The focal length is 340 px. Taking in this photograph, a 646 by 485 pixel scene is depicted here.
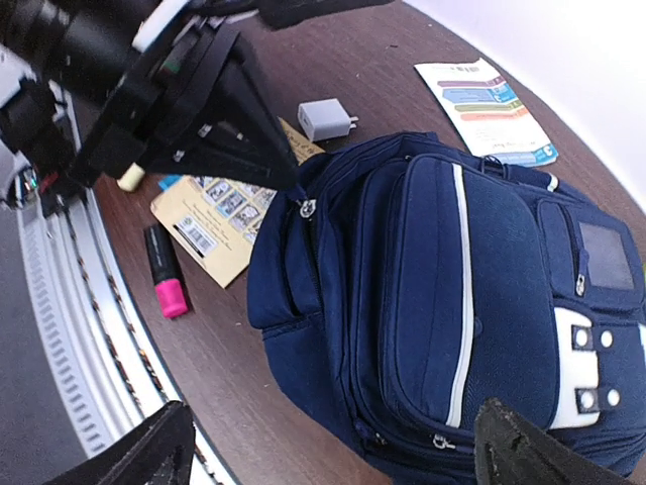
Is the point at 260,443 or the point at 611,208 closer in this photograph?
the point at 260,443

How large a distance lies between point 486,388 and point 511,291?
0.083 m

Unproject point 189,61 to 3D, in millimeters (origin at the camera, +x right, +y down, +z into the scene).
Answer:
(-48, -62, 101)

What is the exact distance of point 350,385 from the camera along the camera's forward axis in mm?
197

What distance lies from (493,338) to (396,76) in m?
0.426

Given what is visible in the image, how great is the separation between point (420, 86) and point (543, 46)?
0.270m

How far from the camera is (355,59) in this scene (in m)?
0.504

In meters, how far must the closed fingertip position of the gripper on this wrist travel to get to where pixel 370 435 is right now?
0.130

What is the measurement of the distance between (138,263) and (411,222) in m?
0.282

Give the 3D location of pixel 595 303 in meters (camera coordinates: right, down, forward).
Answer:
(0.265, 0.063, 0.265)

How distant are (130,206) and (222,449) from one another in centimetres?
28.7

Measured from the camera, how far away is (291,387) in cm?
23.4

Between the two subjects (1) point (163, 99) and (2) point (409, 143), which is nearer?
(1) point (163, 99)

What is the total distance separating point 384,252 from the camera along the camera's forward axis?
23.5 centimetres

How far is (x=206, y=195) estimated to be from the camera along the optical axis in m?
0.362

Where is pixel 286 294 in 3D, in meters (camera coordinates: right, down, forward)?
(-0.027, 0.034, 0.215)

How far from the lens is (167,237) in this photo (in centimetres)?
33.9

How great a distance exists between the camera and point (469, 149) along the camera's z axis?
0.424 m

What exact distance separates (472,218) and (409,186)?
6.1cm

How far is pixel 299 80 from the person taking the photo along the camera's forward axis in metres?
0.470

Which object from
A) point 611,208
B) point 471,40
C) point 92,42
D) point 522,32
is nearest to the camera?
point 92,42

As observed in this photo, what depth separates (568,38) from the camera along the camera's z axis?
41.4 centimetres

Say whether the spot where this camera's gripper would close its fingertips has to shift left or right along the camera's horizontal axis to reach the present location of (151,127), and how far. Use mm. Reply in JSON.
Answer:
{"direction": "left", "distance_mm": 60}

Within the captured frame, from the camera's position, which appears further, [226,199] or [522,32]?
[522,32]

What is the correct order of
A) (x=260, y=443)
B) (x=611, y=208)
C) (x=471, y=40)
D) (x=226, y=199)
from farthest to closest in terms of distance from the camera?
(x=471, y=40), (x=611, y=208), (x=226, y=199), (x=260, y=443)

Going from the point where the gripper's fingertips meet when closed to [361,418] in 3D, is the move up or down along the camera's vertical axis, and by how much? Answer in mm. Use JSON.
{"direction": "down", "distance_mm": 58}

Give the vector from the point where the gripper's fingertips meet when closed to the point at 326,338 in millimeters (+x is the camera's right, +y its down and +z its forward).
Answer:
(-3, 7, 117)
